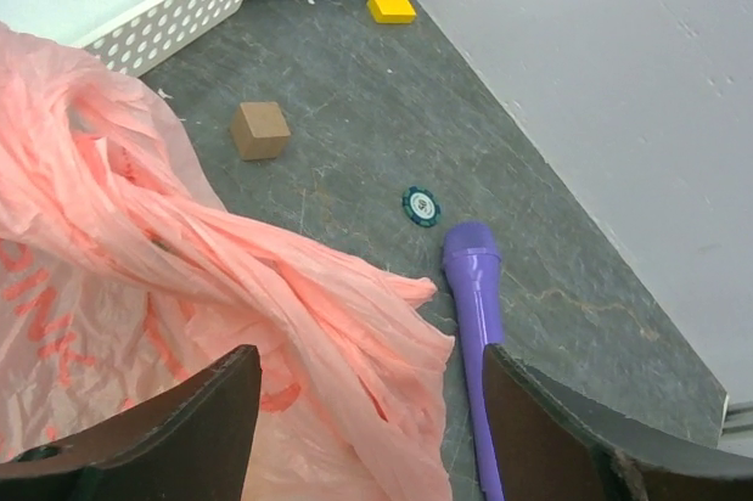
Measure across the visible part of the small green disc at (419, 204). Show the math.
Physical size ~ 3.9 cm
Opposite edges: (405, 190), (436, 221)
Size in pixels = sqrt((436 - 405)**2 + (221 - 190)**2) = 44 px
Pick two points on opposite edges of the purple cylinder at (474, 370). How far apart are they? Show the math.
Physical size ~ 19.8 cm
Opposite edges: (470, 221), (478, 473)
Size in pixels = sqrt((478 - 470)**2 + (473 - 221)**2) = 252 px
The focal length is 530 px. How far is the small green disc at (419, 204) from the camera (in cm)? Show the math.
Depth = focal length * physical size / size in pixels = 530 * 3.9 / 44 = 47.0 cm
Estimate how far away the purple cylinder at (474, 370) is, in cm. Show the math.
Depth = focal length * physical size / size in pixels = 530 * 19.8 / 252 = 41.6 cm
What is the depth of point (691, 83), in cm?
48.9
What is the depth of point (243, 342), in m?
0.169
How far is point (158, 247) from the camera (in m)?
0.139
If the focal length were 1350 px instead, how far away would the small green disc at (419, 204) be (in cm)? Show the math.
Depth = focal length * physical size / size in pixels = 1350 * 3.9 / 44 = 119.7 cm
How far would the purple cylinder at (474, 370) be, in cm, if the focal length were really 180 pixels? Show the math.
Depth = focal length * physical size / size in pixels = 180 * 19.8 / 252 = 14.1 cm
